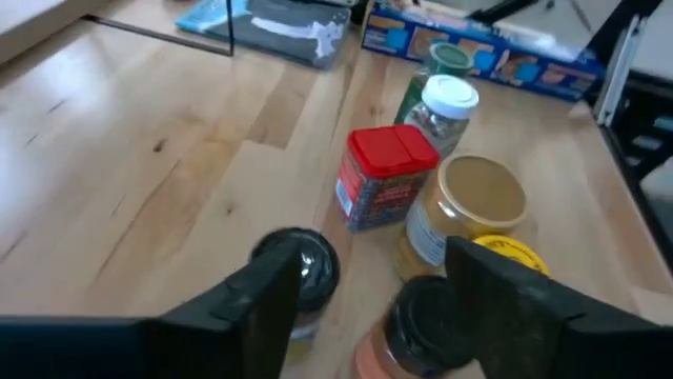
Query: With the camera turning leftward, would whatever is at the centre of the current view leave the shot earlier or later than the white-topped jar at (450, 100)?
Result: Later.
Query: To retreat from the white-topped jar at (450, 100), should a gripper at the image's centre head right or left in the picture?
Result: Left.
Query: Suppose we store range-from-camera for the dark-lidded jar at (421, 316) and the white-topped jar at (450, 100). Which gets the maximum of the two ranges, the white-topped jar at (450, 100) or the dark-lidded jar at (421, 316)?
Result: The white-topped jar.
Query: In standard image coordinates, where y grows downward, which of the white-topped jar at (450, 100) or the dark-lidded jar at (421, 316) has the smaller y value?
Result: The white-topped jar.
